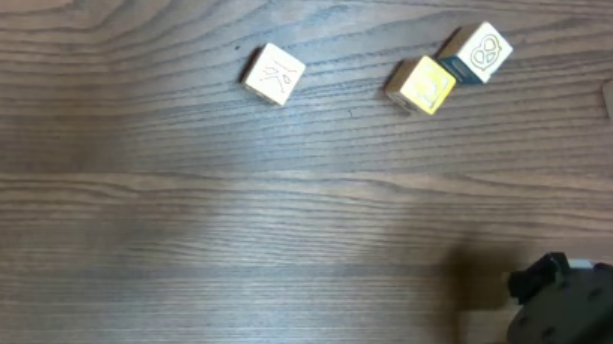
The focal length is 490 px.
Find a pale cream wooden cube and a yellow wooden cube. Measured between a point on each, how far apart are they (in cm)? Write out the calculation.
Pale cream wooden cube: pixel (276, 71), depth: about 31.4 cm
Yellow wooden cube: pixel (420, 86), depth: about 32.7 cm
Gap across the image: about 9.8 cm
Depth gap = 32.7 - 31.4 = 1.3 cm
Straight-line distance = sqrt(gap across the image^2 + depth gap^2) = sqrt(9.8^2 + 1.3^2) = 9.9 cm
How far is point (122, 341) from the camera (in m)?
0.371
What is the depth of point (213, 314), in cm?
37.6
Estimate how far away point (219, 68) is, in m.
0.338
